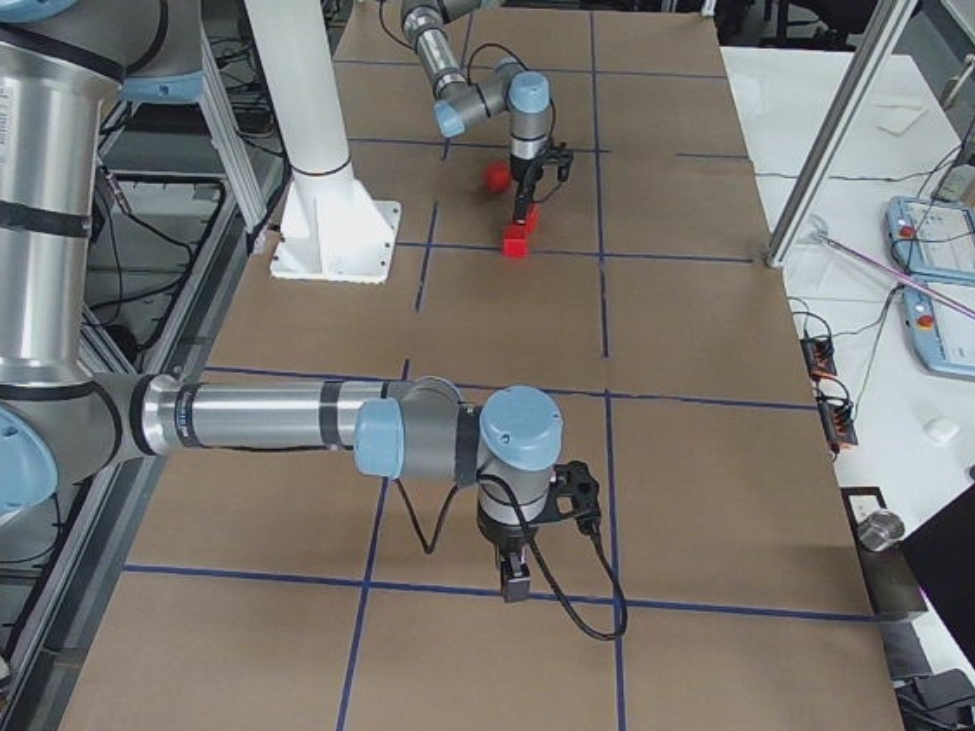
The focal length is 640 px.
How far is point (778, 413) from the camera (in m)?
1.21
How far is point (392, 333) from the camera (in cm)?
132.6
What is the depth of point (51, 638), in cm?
176.8
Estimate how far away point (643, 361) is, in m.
1.29
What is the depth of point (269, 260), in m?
1.45
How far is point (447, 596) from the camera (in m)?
1.01
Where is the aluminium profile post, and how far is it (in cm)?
(884, 26), 101.9 cm
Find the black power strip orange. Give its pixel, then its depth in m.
(818, 352), 1.387 m
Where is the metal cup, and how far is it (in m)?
(877, 532), 1.085 m
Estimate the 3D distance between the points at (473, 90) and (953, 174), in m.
1.32
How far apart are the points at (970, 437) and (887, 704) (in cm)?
66.8
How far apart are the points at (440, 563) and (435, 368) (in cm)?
40.7
